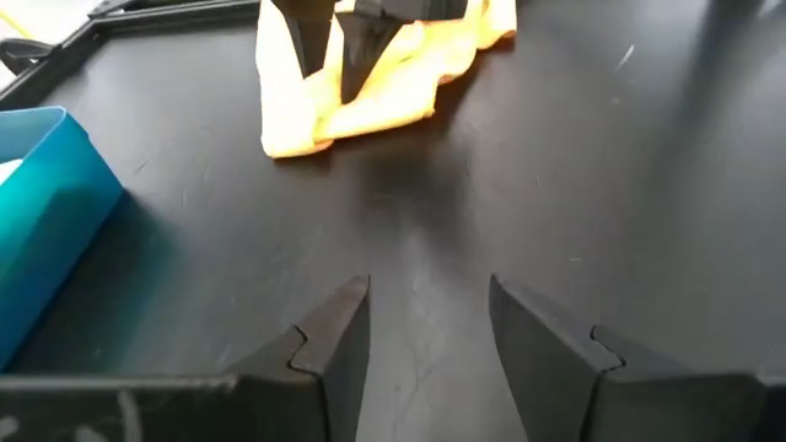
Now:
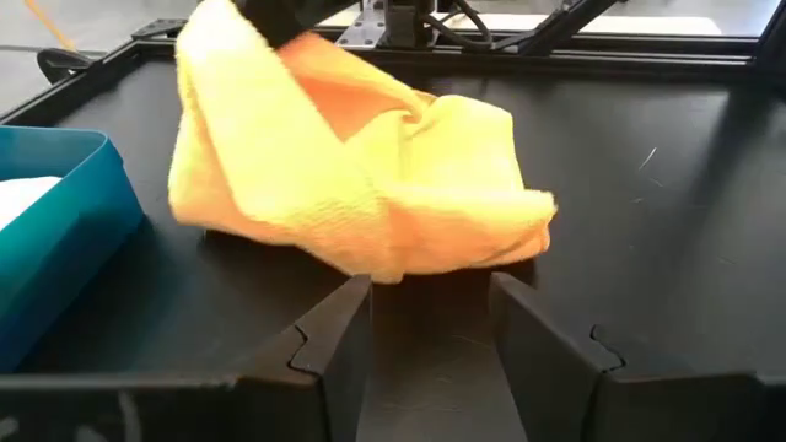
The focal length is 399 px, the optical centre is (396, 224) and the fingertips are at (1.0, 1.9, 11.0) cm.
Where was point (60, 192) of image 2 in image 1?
[26, 171]
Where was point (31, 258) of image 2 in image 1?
[10, 238]
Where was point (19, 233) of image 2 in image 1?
out of view
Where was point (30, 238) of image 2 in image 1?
[5, 219]
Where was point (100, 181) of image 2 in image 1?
[67, 156]
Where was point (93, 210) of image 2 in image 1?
[68, 186]
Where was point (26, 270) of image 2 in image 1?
[9, 251]
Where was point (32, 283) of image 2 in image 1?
[18, 262]
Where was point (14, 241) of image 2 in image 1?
out of view
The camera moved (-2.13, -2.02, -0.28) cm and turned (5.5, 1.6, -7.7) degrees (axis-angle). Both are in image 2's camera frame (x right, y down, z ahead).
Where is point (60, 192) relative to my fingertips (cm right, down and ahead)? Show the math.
Match in image 1: (26, 171)
Lens distortion: small
With the camera's turn undone = (26, 171) rotated by (-5.5, -1.6, 7.7) degrees = (18, 158)
Shift in x = 18 − 60 = -42 px
Pixels from centre = 18 − 396 = -378 px
Depth = (focal length × move right − pixels from centre × move ahead) / shift = (399 × (-2.13) − (-378) × (-0.28)) / (-42) = (-849.87 − 105.84) / (-42) = -955.71 / (-42) = 22.8 cm
Right of the camera ≈ -19.5 cm
Down from the camera ≈ -1.9 cm
From the fingertips = (right, down, depth) − fingertips = (-19.5, -1.9, 22.8) − (1.0, 1.9, 11.0) = (-20.5, -3.8, 11.8) cm
Between the fingers? no
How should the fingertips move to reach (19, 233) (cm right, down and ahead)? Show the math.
Match in image 1: out of view, so can't triangulate
Depth ≈ 21.6 cm
Right of the camera ≈ -20.7 cm
Down from the camera ≈ 0.5 cm
From the fingertips = (right, down, depth) − fingertips = (-20.7, 0.5, 21.6) − (1.0, 1.9, 11.0) = (-21.7, -1.4, 10.6) cm
Between the fingers? no
